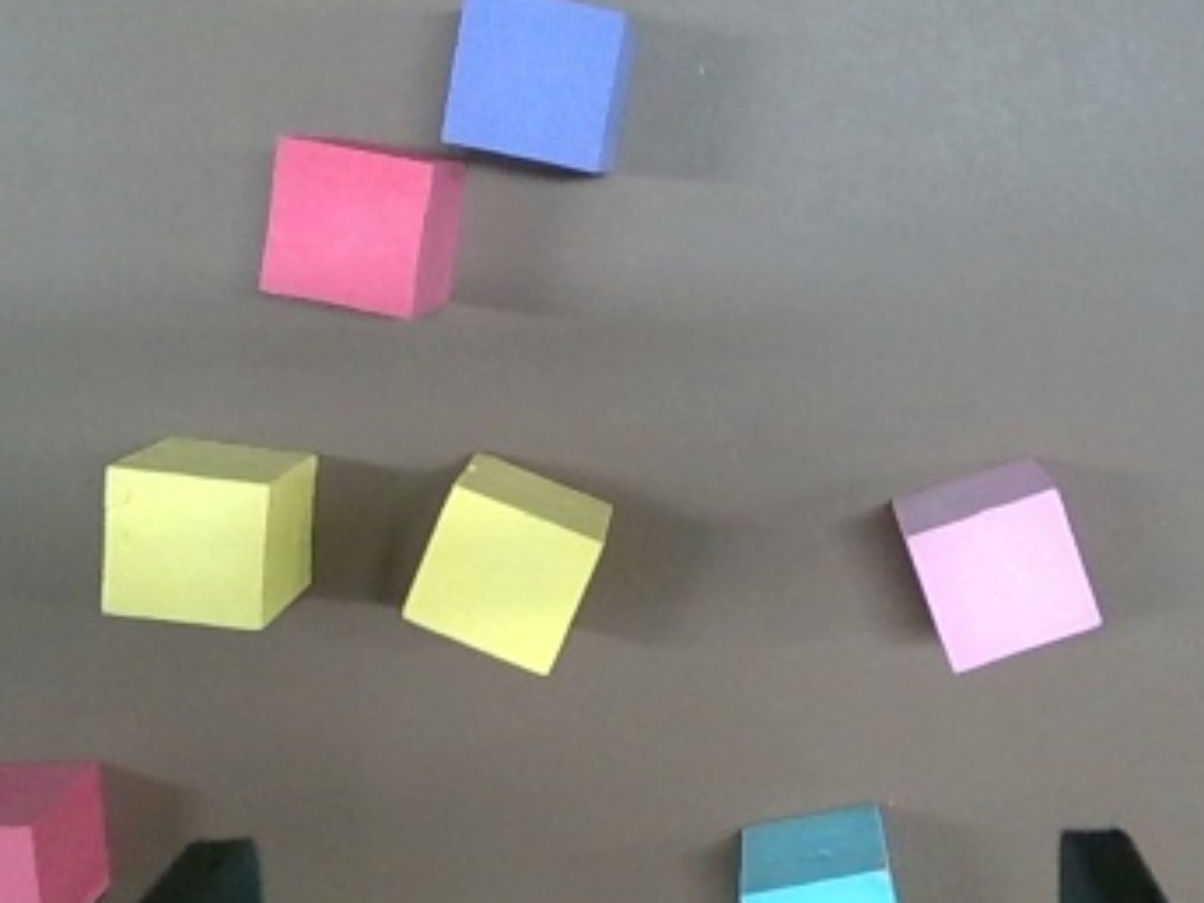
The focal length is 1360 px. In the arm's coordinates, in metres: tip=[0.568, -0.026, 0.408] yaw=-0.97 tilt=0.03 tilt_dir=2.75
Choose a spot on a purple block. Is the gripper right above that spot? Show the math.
Purple block: at (992, 537)
Going straight down, the gripper lands at: (740, 372)
Gap right in the image ≈ 0.098 m
Gap up in the image ≈ -0.057 m
Image right, in the arm's axes = (cos(yaw), sin(yaw)) = (cos(-0.97), sin(-0.97)) = (0.565, -0.825)
Image up, in the arm's axes = (-sin(yaw), cos(yaw)) = (0.825, 0.565)
Move = gap right × image right + gap up × image up = 0.098 × (0.565, -0.825) + (-0.057) × (0.825, 0.565) = (0.008, -0.113) m
Goal = tip + move = (0.568, -0.026) + (0.008, -0.113) = (0.576, -0.139) m
Distance to move = √(0.008² + (-0.113)²) = 0.113 m
Lined up (within 0.02 m)? 0.113 ≥ 0.02, so no
